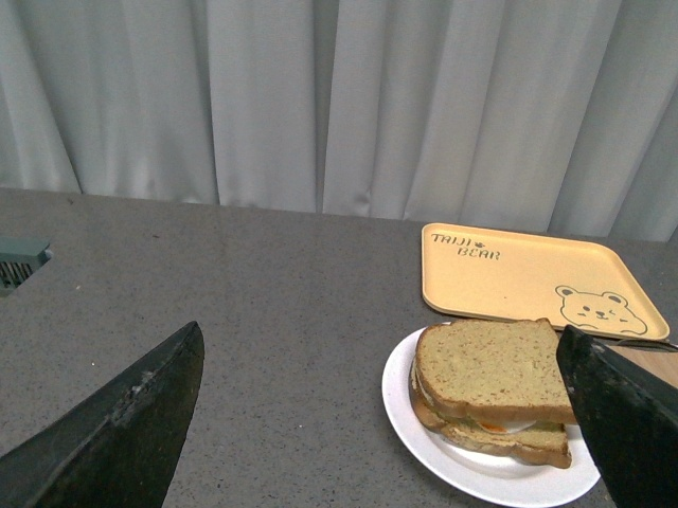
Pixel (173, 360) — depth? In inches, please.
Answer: ~3.2 inches
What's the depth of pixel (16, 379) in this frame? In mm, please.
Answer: ~421 millimetres
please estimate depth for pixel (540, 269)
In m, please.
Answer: ~0.649 metres
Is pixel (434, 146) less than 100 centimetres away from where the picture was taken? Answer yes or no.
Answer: yes
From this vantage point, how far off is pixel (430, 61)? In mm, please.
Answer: ~609 millimetres
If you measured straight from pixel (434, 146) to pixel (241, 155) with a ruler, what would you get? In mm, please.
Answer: ~319 millimetres
